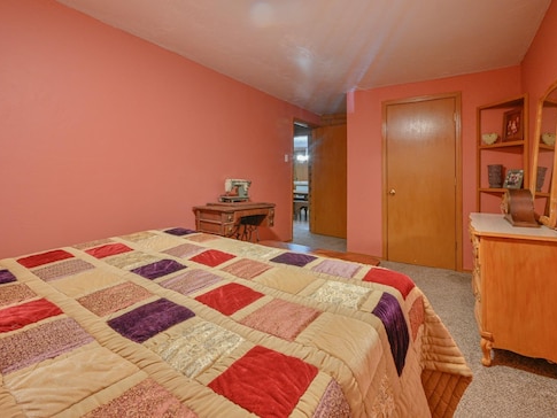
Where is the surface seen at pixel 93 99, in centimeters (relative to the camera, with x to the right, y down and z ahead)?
(-143, -85, 220)

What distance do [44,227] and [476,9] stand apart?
3.48 meters

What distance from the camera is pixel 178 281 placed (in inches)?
44.2

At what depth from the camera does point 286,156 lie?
14.2 ft

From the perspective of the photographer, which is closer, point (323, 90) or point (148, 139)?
point (148, 139)

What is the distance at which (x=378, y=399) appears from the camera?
2.26 ft

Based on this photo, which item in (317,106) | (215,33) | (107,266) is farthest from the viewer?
(317,106)

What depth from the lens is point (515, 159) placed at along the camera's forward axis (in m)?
2.90

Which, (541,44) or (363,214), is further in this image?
(363,214)

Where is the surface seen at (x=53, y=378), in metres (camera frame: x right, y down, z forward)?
(-0.47, 0.35, 0.59)

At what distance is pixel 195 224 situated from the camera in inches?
119

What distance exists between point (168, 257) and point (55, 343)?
2.38ft

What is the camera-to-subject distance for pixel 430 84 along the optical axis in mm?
3302

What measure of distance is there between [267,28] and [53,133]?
180 centimetres

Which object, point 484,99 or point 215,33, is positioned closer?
point 215,33

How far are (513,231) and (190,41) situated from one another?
114 inches

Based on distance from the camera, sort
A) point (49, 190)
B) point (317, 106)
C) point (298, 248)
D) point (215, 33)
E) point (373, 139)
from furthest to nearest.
point (317, 106) → point (373, 139) → point (298, 248) → point (215, 33) → point (49, 190)

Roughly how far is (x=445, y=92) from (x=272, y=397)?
12.4ft

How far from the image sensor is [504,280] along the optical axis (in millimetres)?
1559

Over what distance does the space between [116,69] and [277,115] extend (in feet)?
7.34

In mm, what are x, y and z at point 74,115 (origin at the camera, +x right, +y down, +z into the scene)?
(-1506, -692, 2104)

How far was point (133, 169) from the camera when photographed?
2.47 metres

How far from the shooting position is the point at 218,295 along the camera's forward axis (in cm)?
98
